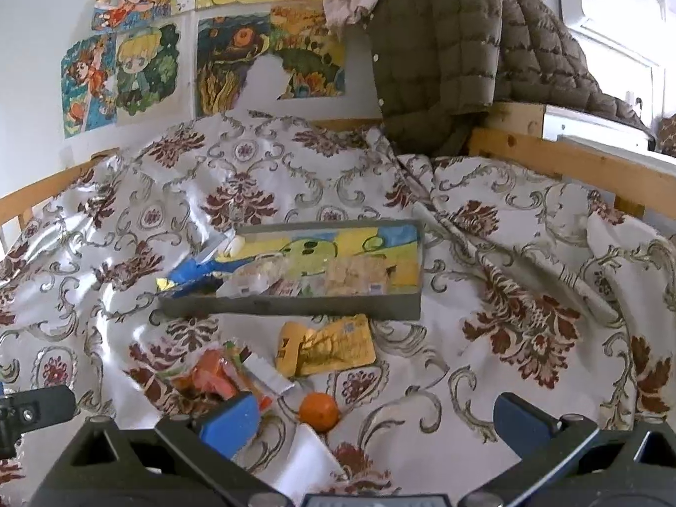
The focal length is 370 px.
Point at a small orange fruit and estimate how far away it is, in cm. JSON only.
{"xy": [319, 410], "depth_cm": 28.7}
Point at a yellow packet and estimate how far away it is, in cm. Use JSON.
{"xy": [327, 346], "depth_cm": 37.2}
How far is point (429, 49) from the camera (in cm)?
74.6
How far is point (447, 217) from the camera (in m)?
0.63
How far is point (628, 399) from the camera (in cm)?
25.6
